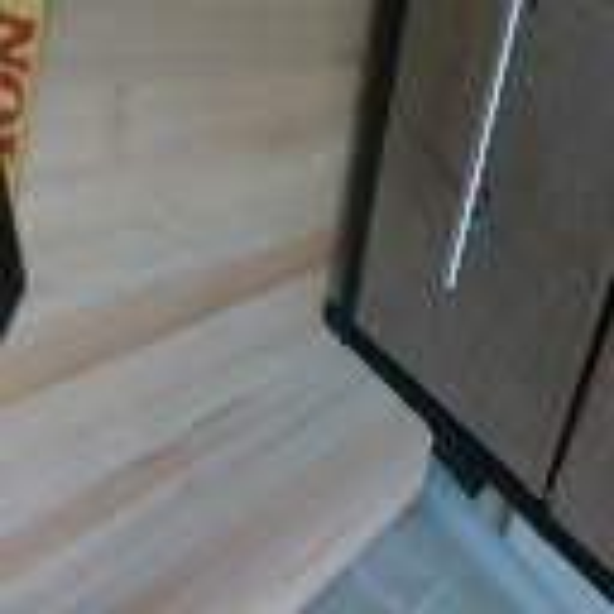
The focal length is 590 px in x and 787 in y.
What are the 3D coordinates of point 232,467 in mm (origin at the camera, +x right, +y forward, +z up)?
(-70, 554, -114)

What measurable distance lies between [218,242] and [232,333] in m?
0.070

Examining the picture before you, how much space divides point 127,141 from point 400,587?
67.1 cm

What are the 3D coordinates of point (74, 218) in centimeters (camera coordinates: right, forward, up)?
(-14.2, 36.2, 4.0)

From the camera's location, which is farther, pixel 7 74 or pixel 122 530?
pixel 122 530

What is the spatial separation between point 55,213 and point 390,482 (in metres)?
0.584

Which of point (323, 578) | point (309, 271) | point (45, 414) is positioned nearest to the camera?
point (45, 414)

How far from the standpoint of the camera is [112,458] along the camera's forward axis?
44.6 cm

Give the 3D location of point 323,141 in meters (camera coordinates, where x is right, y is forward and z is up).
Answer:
(0.013, 0.500, 0.104)

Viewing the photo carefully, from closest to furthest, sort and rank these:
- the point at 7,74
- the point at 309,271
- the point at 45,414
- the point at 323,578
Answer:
the point at 7,74, the point at 45,414, the point at 309,271, the point at 323,578

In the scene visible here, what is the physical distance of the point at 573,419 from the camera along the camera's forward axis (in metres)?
0.445

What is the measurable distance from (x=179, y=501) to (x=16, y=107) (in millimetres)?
360

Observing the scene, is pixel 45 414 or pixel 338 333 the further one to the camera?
pixel 338 333

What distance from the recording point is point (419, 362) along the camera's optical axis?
520mm

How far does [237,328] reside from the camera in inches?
19.59

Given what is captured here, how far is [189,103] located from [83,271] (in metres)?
0.107

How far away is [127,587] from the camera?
0.504 m

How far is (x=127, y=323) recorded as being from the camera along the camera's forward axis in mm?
415

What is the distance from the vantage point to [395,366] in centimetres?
54.2

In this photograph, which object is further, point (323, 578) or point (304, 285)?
point (323, 578)

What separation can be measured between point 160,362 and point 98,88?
163 mm

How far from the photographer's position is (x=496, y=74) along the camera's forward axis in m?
0.425

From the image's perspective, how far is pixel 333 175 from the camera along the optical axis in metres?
0.523
